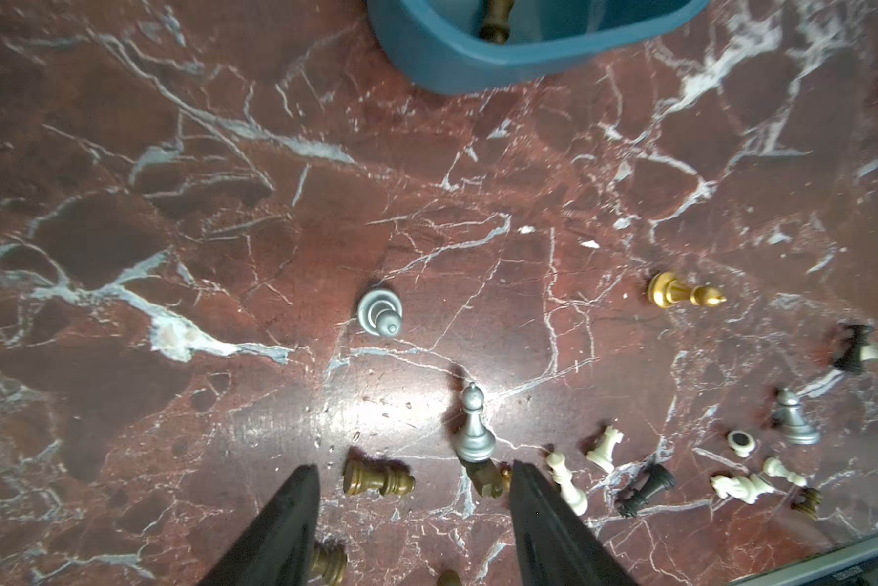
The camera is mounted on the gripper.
Suppose the gold pawn at column 667, row 292 stays put and the silver pawn at column 475, row 441 gets nudged away from it. Seen from the camera, does the silver pawn at column 475, row 441 slide left or right? left
From the camera's perspective, should a hand pushing the gold pawn at column 667, row 292 sideways toward the gripper start on its right or left side? right
